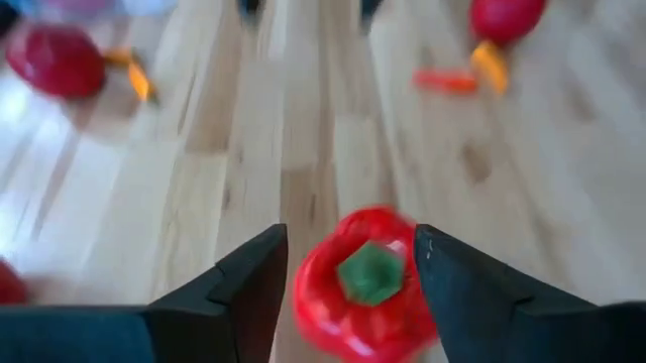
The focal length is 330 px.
depth at the point at x=553, y=151 - 25.6 cm
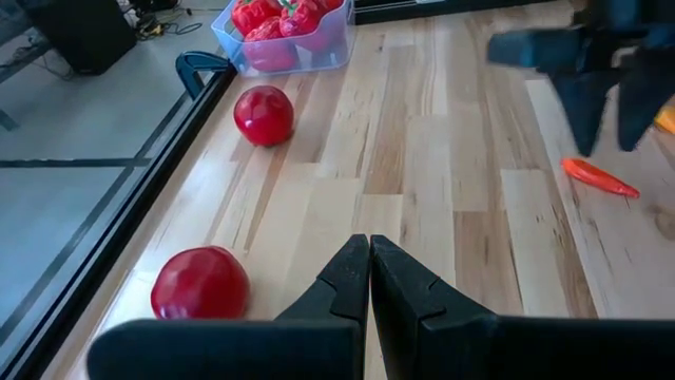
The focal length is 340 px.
depth at the point at x=58, y=331 - 28.5 cm
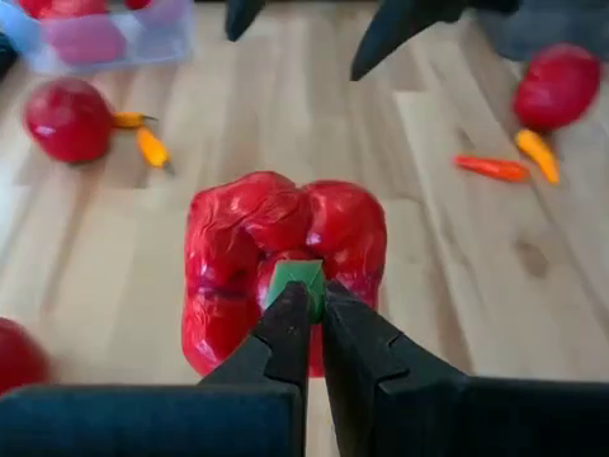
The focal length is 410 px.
depth at the point at x=457, y=269 - 29.3 cm
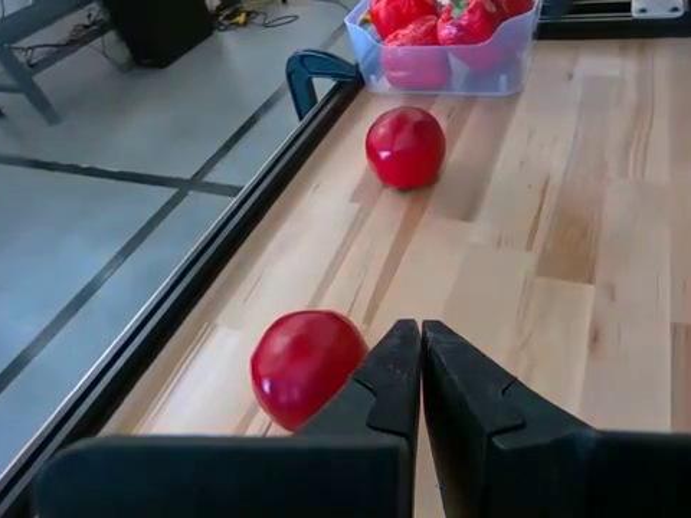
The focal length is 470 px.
depth at the point at x=238, y=369 - 31.6 cm
